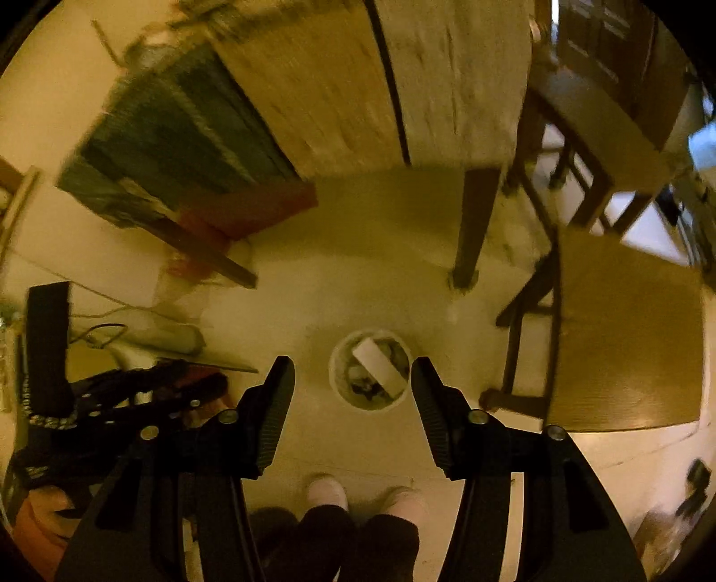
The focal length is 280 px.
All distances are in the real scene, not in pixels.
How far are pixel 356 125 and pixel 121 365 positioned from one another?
26.87 inches

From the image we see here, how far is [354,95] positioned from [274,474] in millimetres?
909

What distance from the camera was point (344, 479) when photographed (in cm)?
64.4

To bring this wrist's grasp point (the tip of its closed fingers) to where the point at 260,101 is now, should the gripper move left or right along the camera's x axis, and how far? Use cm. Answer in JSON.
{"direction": "left", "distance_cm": 8.6}

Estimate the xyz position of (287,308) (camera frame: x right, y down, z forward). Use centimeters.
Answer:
(-18.8, 3.8, 82.1)

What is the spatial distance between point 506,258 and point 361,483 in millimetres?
753

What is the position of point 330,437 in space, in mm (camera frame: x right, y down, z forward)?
(-55, 390, 689)

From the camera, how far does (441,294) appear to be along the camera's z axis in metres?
0.72

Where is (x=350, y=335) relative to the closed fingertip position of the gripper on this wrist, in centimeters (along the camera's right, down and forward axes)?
(-0.1, 5.1, 47.0)

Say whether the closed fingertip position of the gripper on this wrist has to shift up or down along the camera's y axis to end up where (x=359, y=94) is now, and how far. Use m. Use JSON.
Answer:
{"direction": "up", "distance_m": 0.215}

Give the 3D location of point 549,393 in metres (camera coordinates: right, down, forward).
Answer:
(0.211, 0.103, 0.221)

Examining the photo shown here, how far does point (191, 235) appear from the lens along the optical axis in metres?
0.58

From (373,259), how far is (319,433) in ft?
1.71

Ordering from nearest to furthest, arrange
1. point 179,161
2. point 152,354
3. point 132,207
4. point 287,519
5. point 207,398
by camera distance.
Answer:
1. point 207,398
2. point 179,161
3. point 132,207
4. point 152,354
5. point 287,519

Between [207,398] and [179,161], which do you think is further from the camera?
[179,161]

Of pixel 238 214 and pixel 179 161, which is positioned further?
pixel 238 214

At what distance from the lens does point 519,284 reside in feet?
2.18

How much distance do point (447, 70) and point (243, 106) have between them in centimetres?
19.1

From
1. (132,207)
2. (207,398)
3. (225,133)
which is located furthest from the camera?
(132,207)

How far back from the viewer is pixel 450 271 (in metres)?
0.73

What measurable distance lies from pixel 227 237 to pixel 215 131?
0.72 metres

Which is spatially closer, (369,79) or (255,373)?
(369,79)

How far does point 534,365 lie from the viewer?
23.49 inches

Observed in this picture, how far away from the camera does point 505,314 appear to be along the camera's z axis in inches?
23.63

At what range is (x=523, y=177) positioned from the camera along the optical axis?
599mm

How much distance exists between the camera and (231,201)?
0.76 meters

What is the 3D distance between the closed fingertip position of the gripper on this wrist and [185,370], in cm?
18.2
